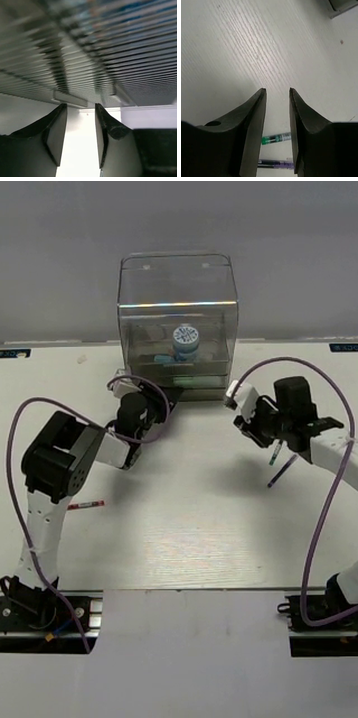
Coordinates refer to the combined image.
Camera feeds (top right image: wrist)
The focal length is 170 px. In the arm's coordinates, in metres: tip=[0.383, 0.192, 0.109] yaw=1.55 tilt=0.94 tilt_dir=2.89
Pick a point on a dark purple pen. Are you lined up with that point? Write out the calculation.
Dark purple pen: pixel (273, 164)
Going straight down, the gripper lands at: (259, 86)
Error right in the picture ≈ 0.022 m
Error up in the picture ≈ -0.110 m
Picture right, in the arm's axes = (cos(yaw), sin(yaw)) = (cos(1.55), sin(1.55)) = (0.021, 1.000)
Picture up, in the arm's axes = (-sin(yaw), cos(yaw)) = (-1.000, 0.021)
Move = error right × picture right + error up × picture up = 0.022 × (0.021, 1.000) + (-0.110) × (-1.000, 0.021) = (0.110, 0.020) m
Goal = tip + move = (0.383, 0.192) + (0.110, 0.020) = (0.493, 0.212) m
Distance to move = √(0.110² + 0.020²) = 0.112 m
Lined up (within 0.02 m)? 0.112 ≥ 0.02, so no
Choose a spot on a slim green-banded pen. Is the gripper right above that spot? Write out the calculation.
Slim green-banded pen: pixel (276, 138)
Going straight down, the gripper lands at: (259, 86)
Error right in the picture ≈ 0.025 m
Error up in the picture ≈ -0.073 m
Picture right, in the arm's axes = (cos(yaw), sin(yaw)) = (cos(1.55), sin(1.55)) = (0.021, 1.000)
Picture up, in the arm's axes = (-sin(yaw), cos(yaw)) = (-1.000, 0.021)
Move = error right × picture right + error up × picture up = 0.025 × (0.021, 1.000) + (-0.073) × (-1.000, 0.021) = (0.074, 0.023) m
Goal = tip + move = (0.383, 0.192) + (0.074, 0.023) = (0.457, 0.215) m
Distance to move = √(0.074² + 0.023²) = 0.077 m
Lined up (within 0.02 m)? 0.077 ≥ 0.02, so no
